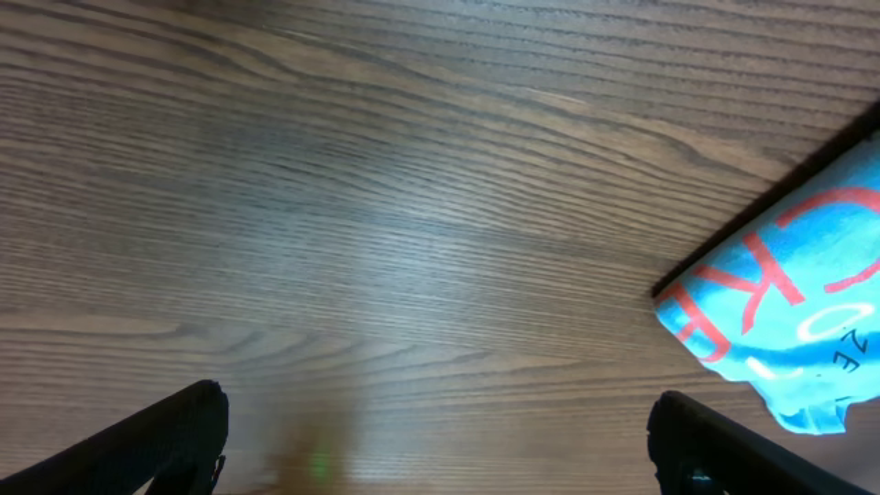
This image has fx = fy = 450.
jaw tips to the cloth at x=767, y=308 forward along the tool axis: 0.143 meters
the cloth at x=767, y=308 offset from gripper (L/R): 0.188 meters to the right
